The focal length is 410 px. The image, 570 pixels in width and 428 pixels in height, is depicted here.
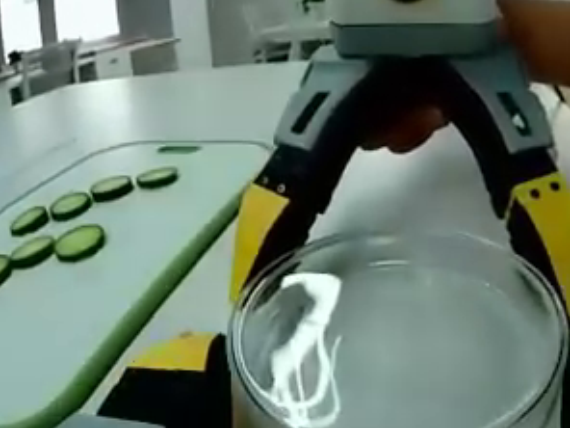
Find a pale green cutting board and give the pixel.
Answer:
(52, 303)

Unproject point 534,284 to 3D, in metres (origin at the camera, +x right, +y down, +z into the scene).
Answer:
(0.083, 0.028, 0.120)

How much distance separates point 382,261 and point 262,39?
2323mm

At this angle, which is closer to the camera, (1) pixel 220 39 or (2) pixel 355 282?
(2) pixel 355 282

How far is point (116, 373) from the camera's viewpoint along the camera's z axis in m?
0.14

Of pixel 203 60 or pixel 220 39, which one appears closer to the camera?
pixel 203 60

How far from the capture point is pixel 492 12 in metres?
0.15

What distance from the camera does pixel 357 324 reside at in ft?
0.45

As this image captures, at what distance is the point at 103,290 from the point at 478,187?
21.1 centimetres

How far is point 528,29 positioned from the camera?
0.698ft

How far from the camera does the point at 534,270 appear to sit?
0.12 metres

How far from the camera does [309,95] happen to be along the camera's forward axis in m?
0.18

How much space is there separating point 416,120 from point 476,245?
8.7cm

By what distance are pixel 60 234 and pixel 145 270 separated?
0.09 metres

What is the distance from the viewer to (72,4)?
16.494ft

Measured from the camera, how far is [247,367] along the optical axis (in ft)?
0.39

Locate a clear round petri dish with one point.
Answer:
(403, 344)

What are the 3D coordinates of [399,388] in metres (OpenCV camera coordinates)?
(0.031, 0.053, 0.111)

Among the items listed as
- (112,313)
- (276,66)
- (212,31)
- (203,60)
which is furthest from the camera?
(212,31)
